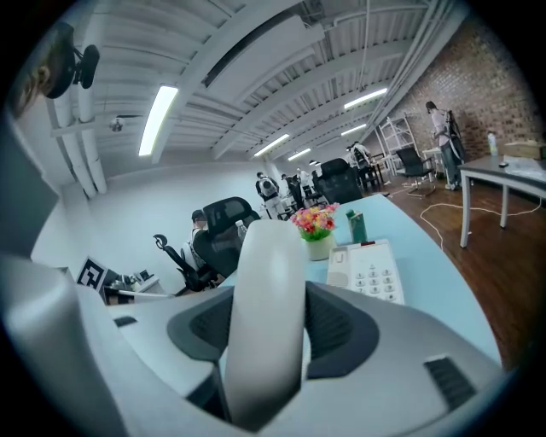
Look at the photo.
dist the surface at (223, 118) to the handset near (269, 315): 3.4 meters.
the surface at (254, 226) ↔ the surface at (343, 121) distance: 5.7 meters.
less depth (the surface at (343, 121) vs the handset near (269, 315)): The handset near (269, 315).
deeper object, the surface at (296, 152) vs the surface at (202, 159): The surface at (296, 152).
